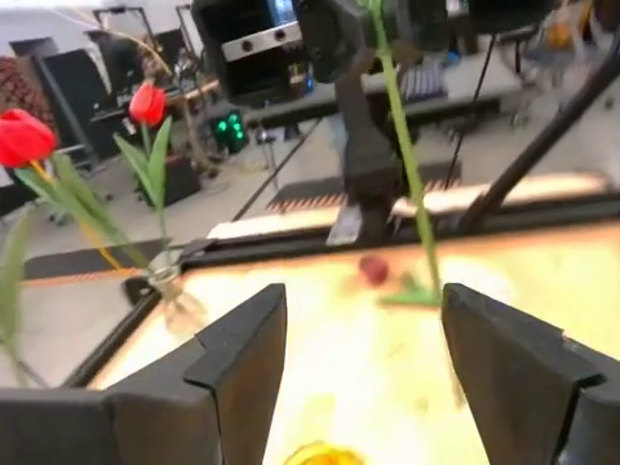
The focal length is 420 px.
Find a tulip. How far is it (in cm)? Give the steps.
Pixel: (18, 141)
Edges: (4, 113), (28, 162)
Apparent span = √((28 − 4)² + (162 − 113)²) = 55 px
True span ≈ 4.8 cm
Distance from the camera = focal length × true span ÷ apparent span = 420 × 4.8 ÷ 55 = 36.7 cm
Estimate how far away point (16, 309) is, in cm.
30.9
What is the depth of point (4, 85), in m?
4.321
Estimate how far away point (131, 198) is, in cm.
471.9
